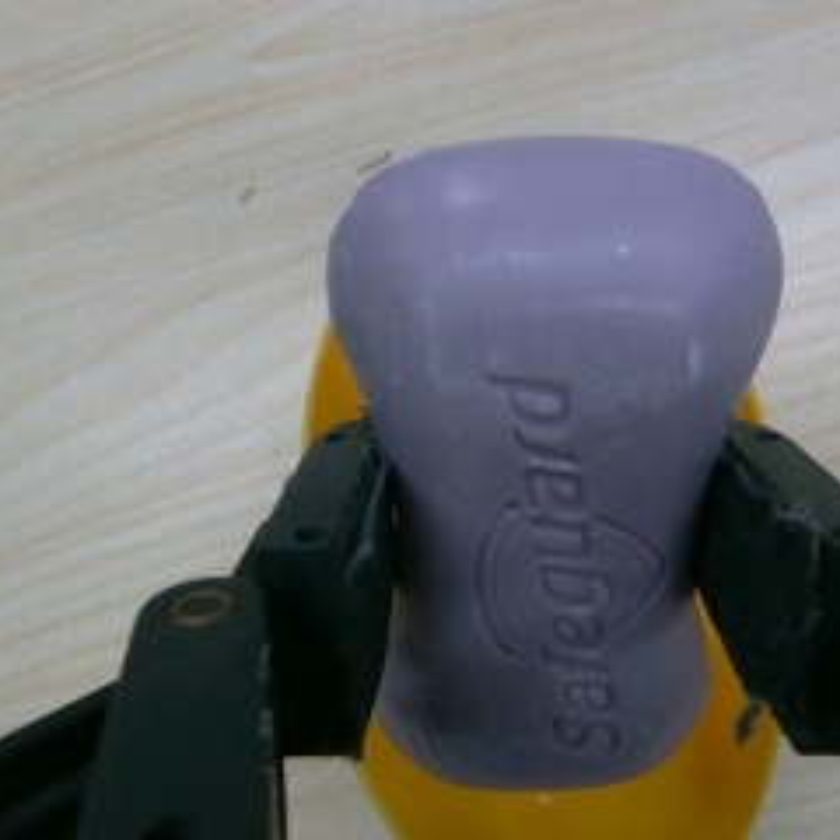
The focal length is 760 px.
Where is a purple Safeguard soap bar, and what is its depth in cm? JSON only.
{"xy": [558, 267], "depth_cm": 7.5}
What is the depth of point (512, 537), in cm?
8.5
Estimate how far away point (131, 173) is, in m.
0.193
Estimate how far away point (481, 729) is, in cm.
9.2
